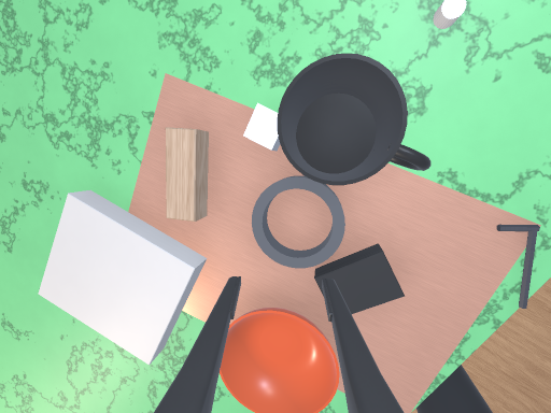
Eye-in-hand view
Operator: Tell me if the hex key at (527,257) is beyond 10 centimetres from the camera.
[A] Yes
[B] No
Robot: [A] Yes
Operator: From the camera, how far is the cap at (449,13)?
[A] 23 centimetres
[B] 11 centimetres
Robot: [A] 23 centimetres
Operator: Need to know the nearer one: the block at (363,279) or the bowl at (279,362).
[A] the bowl
[B] the block
Robot: [B] the block
Operator: What's the distance to the point at (510,408) from the camera position?
[A] 111 centimetres
[B] 240 centimetres
Robot: [A] 111 centimetres
Operator: I'd like the distance from the camera to the mug at (345,120).
[A] 14 centimetres
[B] 27 centimetres
Robot: [B] 27 centimetres
Operator: How much greater is the camera distance to the point at (283,374) than to the point at (478,74)?
[A] 9 centimetres
[B] 18 centimetres
[C] 34 centimetres
[D] 5 centimetres
Robot: [A] 9 centimetres
Operator: Is the gap between the camera and the point at (311,241) smaller than 51 centimetres?
[A] No
[B] Yes
Robot: [B] Yes
Operator: The point at (349,166): more than 70 centimetres from the lens or not?
[A] Yes
[B] No
Robot: [B] No
